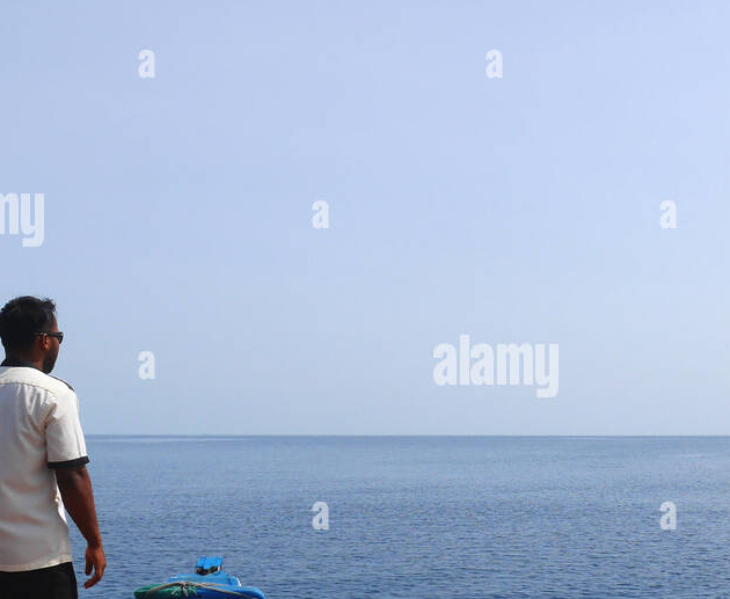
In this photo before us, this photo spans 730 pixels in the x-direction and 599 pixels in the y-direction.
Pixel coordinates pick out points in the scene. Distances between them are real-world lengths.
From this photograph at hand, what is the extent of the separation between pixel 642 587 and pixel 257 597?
25.5 m

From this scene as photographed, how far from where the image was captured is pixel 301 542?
4707 centimetres

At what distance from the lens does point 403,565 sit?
38113 millimetres

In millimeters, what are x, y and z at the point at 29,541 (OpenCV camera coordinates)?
(-1586, 1172, 4584)

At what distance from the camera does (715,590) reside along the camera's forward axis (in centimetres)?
2981

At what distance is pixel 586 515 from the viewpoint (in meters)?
61.9

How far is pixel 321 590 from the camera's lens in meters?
32.5

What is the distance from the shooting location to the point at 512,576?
3436 cm

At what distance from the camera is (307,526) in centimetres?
5572

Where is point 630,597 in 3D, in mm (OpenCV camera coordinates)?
(8741, 9836, 28963)

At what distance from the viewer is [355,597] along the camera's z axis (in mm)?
30849

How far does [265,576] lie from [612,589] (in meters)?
13.6

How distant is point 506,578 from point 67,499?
31534 mm

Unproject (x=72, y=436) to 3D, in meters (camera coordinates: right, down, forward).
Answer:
(-1.36, 0.66, 4.55)

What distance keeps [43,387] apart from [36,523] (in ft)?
2.13

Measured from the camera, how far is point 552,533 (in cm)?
5004

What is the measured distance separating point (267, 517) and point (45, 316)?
60.6m
